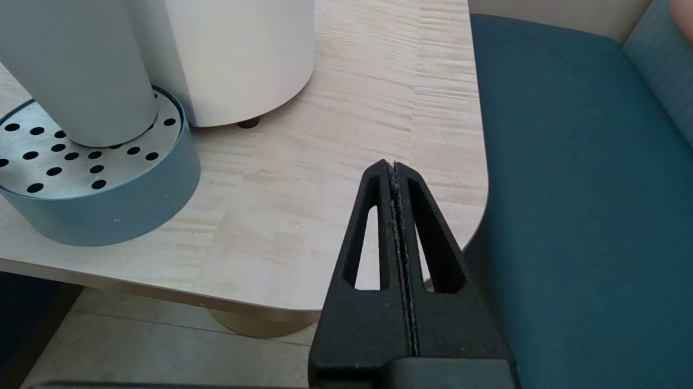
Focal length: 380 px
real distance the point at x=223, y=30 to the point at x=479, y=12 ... 1.05 meters
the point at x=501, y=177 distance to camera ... 0.63 meters
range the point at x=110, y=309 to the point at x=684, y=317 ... 1.19 meters
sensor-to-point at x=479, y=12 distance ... 1.10 meters
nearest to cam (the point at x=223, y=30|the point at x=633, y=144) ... the point at x=223, y=30
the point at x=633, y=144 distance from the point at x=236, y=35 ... 0.74 meters
